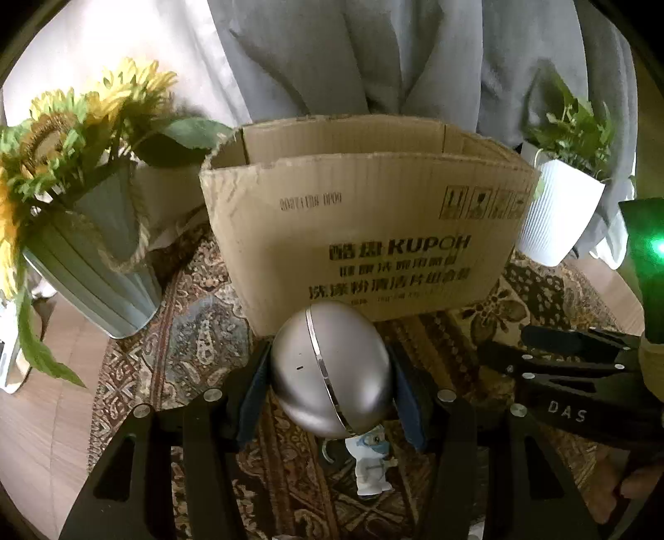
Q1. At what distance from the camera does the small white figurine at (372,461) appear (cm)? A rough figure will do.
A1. 13 centimeters

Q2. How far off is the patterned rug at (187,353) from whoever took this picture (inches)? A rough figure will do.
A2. 8 inches

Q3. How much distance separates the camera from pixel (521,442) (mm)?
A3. 47 millimeters

